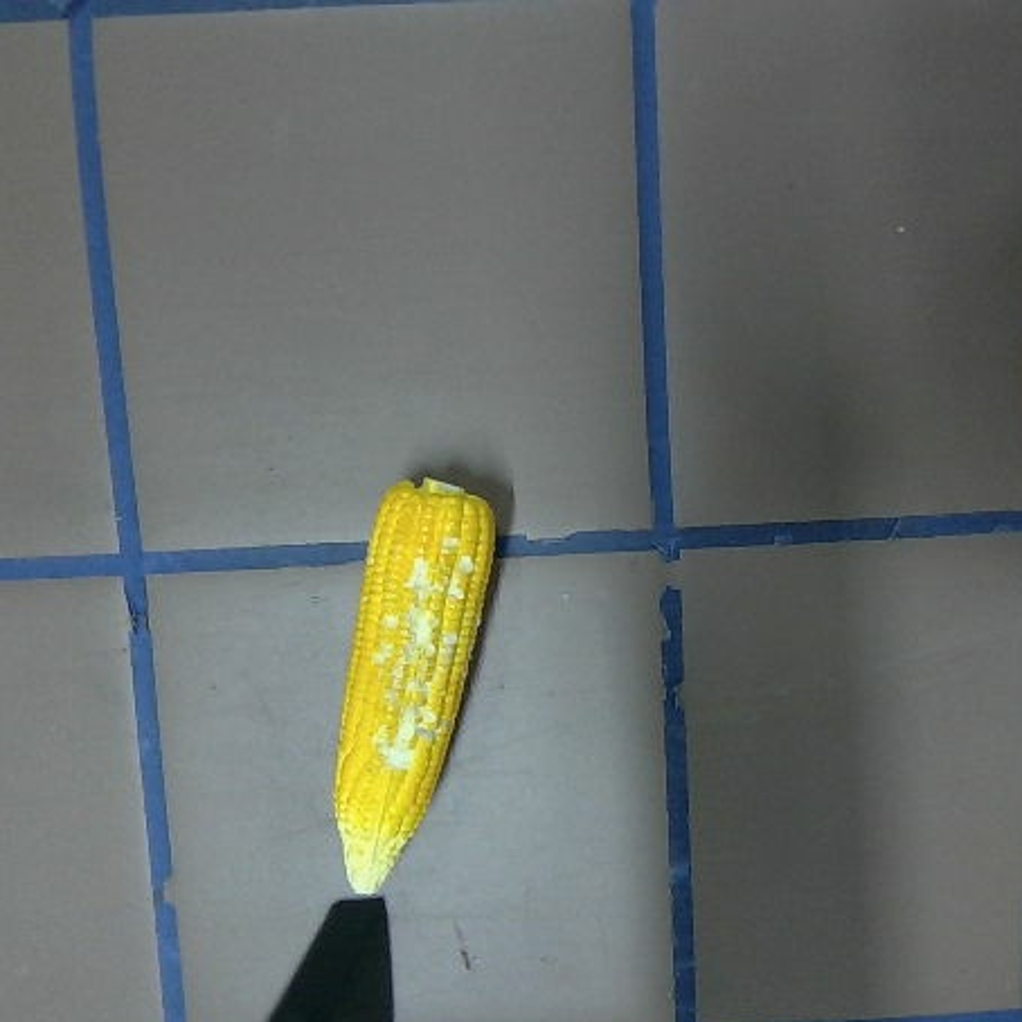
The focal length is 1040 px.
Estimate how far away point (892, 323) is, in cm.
46.1
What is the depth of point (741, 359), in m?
0.462
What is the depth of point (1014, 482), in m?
0.470
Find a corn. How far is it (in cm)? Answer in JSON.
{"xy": [428, 550], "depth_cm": 42.2}
